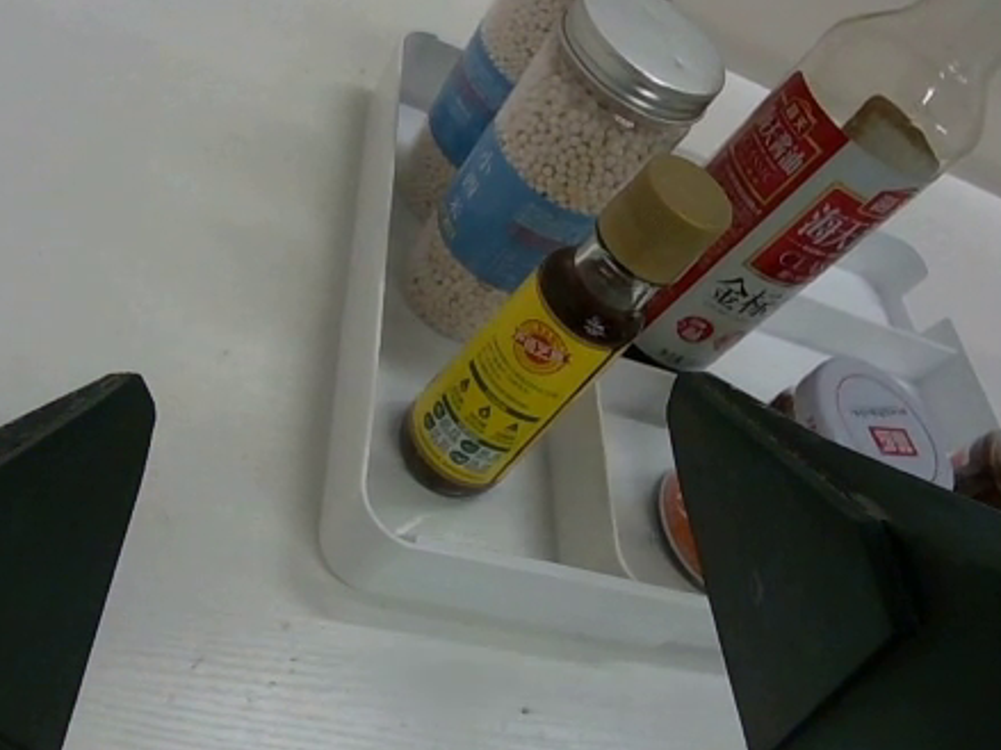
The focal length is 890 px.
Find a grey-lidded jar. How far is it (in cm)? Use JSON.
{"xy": [616, 87], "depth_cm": 28.0}
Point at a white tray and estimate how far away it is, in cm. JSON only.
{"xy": [550, 577], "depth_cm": 28.3}
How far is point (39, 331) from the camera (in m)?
0.302
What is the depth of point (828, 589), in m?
0.090
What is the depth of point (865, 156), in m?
0.297
